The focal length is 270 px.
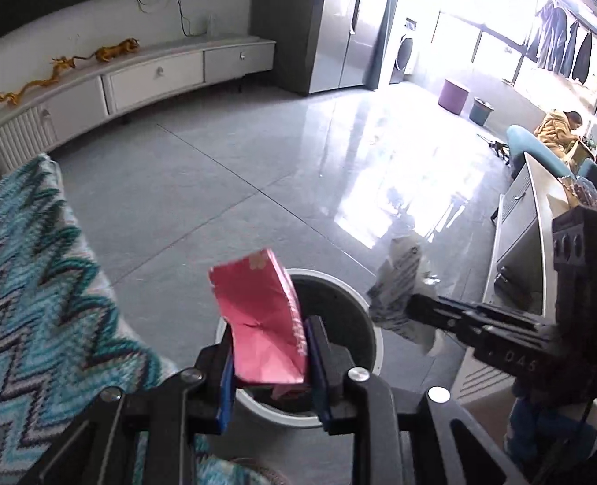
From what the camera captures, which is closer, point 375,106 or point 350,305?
point 350,305

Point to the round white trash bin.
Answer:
(370, 309)

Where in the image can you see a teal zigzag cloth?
[13, 309]

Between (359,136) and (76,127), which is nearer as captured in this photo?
(76,127)

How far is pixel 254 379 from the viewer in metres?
0.083

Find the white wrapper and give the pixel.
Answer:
[398,287]

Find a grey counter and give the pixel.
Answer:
(533, 238)

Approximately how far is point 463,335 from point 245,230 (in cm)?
76.2

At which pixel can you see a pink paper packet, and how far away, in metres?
(260, 309), 0.101 metres

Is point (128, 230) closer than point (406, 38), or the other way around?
point (128, 230)

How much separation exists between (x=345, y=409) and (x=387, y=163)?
1.385m

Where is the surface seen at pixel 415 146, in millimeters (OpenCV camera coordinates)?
(747, -607, 1528)

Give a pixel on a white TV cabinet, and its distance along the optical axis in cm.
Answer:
(136, 84), 102.9 cm

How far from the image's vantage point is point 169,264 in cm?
70.7

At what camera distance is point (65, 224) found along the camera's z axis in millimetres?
169

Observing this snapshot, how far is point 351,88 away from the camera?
2100 mm

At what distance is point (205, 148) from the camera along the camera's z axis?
1.113 meters

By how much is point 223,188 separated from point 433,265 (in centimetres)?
81.4

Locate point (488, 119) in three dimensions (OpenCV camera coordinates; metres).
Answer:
(2.441, -1.561, 2.529)

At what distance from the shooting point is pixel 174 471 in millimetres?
37

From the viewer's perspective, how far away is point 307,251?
82.9 centimetres

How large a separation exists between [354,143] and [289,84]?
77.6 centimetres

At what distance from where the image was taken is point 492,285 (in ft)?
2.214
